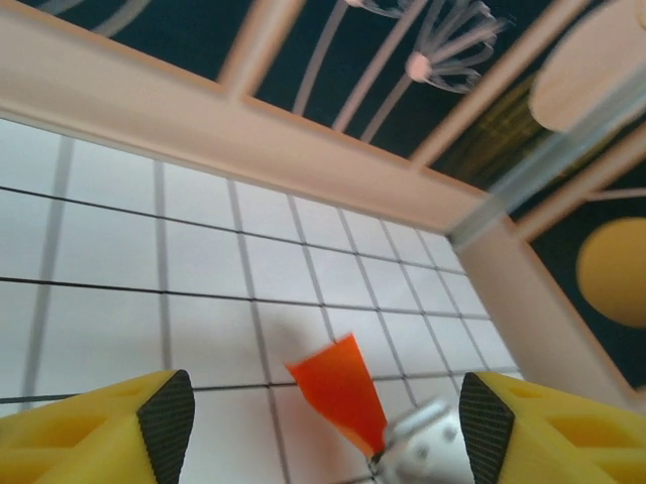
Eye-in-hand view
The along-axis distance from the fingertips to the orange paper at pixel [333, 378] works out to 20 cm.
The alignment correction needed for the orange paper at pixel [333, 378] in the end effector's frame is 1 cm right and 20 cm down.
